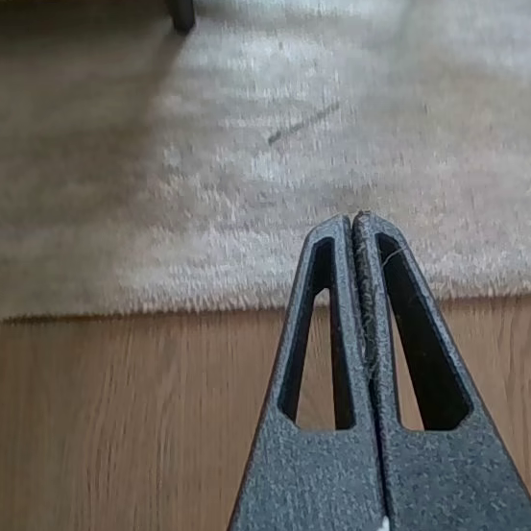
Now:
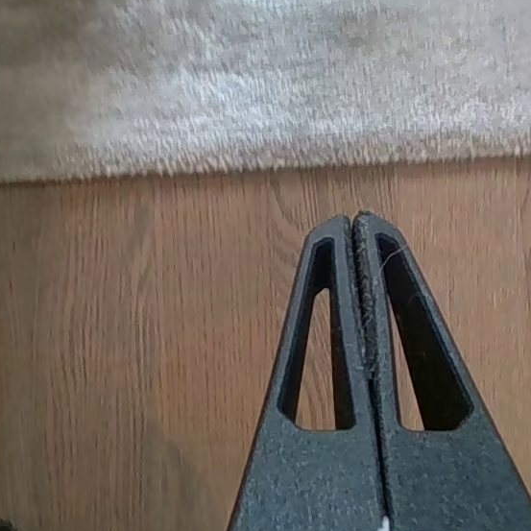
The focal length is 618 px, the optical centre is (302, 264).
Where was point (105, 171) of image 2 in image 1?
[142, 307]
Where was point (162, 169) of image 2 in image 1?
[191, 307]
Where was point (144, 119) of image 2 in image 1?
[178, 266]
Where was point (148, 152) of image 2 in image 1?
[179, 292]
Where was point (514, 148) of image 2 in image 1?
[487, 290]
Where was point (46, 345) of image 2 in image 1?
[75, 461]
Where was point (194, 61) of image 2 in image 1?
[221, 222]
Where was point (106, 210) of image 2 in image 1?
[140, 341]
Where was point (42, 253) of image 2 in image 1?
[81, 377]
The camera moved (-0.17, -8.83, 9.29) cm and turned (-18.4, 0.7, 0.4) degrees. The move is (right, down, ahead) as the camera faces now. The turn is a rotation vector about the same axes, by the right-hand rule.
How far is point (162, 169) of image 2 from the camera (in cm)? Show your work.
Same point in image 1: (191, 307)
Lens distortion: small
Without the rotation = (191, 307) rotated by (18.4, -0.7, -0.4) degrees = (179, 106)
Disparity in y = 106 - 169 = -63 px
Pixels from centre = 106 - 264 = -158 px
Depth = (focal length * move down - pixels from centre * move ahead) / disparity = (618 * (-8.83) - (-158) * 9.29) / (-63) = (-5456.94 - (-1467.82)) / (-63) = -3989.12 / (-63) = 63.3 cm
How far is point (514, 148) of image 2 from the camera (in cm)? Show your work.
Same point in image 1: (487, 290)
Lens distortion: small
Without the rotation = (487, 290) rotated by (18.4, -0.7, -0.4) degrees = (485, 86)
Disparity in y = 86 - 148 = -62 px
Pixels from centre = 86 - 264 = -178 px
Depth = (focal length * move down - pixels from centre * move ahead) / disparity = (618 * (-8.83) - (-178) * 9.29) / (-62) = (-5456.94 - (-1653.62)) / (-62) = -3803.32 / (-62) = 61.3 cm
